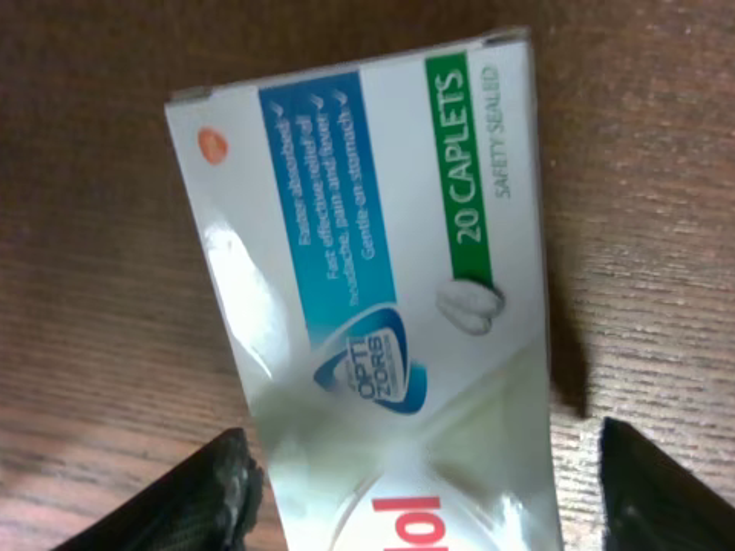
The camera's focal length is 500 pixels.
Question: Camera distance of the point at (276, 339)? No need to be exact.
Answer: 79 mm.

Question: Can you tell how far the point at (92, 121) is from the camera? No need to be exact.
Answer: 101 mm.

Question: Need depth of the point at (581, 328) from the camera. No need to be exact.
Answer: 98 mm.

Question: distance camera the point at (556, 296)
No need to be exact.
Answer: 96 mm.

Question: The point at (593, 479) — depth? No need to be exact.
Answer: 106 mm.

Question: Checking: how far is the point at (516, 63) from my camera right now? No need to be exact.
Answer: 63 mm.

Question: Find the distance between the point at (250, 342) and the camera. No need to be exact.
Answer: 80 mm.

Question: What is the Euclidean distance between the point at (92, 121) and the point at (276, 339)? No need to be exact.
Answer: 61 mm.

